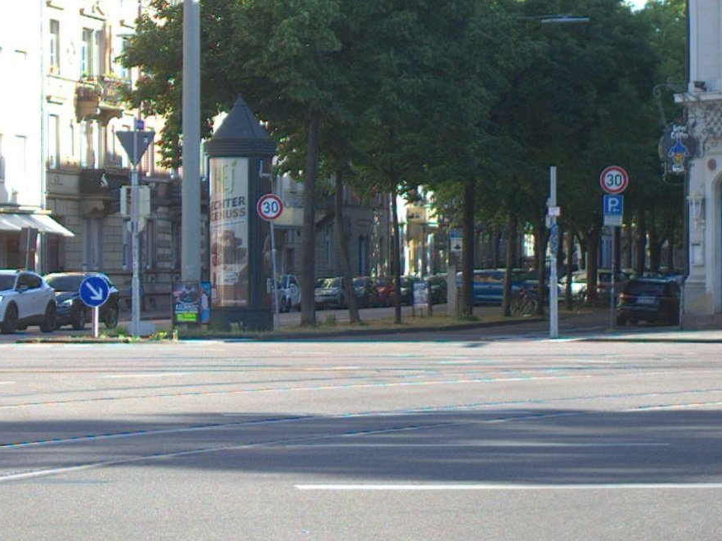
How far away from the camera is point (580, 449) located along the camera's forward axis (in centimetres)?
2012

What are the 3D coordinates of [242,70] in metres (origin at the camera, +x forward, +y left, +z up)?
(69.84, 2.93, 4.91)

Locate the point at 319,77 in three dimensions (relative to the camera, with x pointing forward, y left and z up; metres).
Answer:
(67.55, 0.98, 4.57)

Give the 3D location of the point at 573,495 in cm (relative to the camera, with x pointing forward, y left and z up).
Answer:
(1683, -125, -132)

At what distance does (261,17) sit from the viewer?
66696 millimetres

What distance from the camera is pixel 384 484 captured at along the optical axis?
17.3 meters

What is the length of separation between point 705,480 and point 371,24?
171 ft

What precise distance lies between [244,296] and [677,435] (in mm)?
43668

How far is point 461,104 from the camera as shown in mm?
69577

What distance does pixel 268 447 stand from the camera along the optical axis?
1986 cm

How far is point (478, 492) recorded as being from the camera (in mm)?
16877

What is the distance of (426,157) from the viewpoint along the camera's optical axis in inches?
3152

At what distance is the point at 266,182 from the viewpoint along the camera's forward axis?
6503cm

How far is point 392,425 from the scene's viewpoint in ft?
74.1
